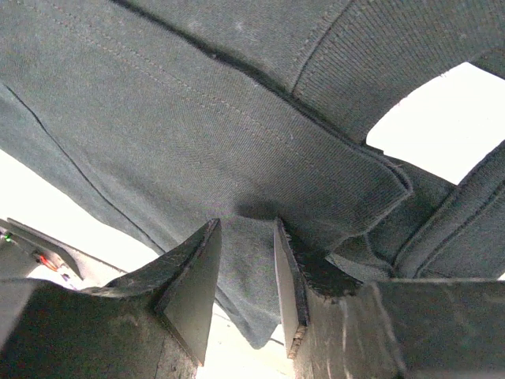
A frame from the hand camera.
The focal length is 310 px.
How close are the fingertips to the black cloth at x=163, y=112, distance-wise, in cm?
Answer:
6.4
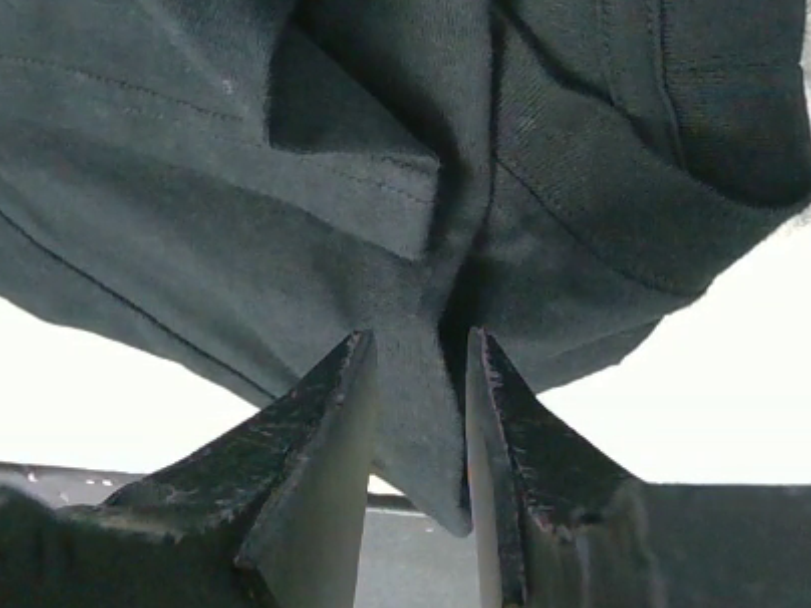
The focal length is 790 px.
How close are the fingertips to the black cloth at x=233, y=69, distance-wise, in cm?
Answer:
6.1
